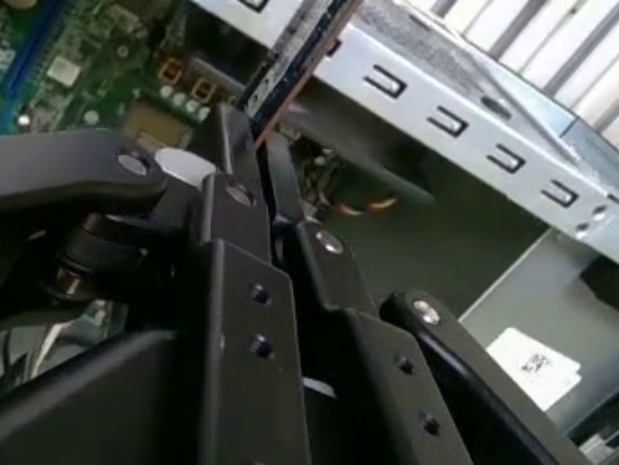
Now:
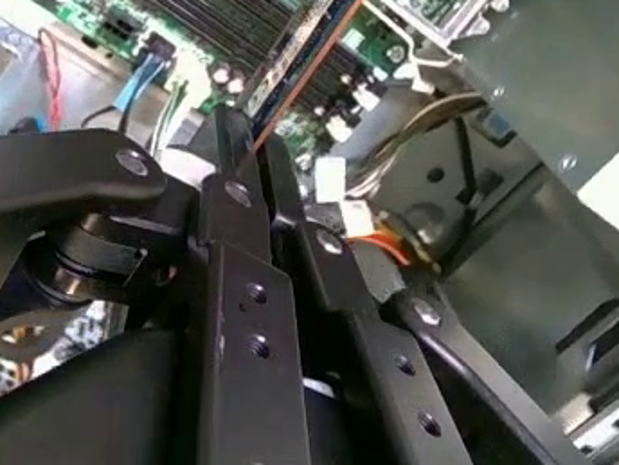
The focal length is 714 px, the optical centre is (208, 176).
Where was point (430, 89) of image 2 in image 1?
hidden
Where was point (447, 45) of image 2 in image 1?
hidden
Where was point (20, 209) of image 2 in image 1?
on the gripper
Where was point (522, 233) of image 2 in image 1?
hidden
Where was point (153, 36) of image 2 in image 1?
hidden
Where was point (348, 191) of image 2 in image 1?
hidden
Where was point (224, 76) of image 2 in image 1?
hidden
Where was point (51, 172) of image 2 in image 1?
on the gripper
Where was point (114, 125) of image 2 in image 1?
hidden
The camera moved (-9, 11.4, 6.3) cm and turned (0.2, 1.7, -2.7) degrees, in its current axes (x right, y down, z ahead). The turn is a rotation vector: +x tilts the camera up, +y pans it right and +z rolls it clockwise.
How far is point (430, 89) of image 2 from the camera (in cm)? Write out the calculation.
Match in image 1: hidden, so can't triangulate
Depth by eye ≈ 35.6 cm
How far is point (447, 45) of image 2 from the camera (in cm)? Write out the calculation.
Match in image 1: hidden, so can't triangulate
Depth by eye ≈ 32.2 cm
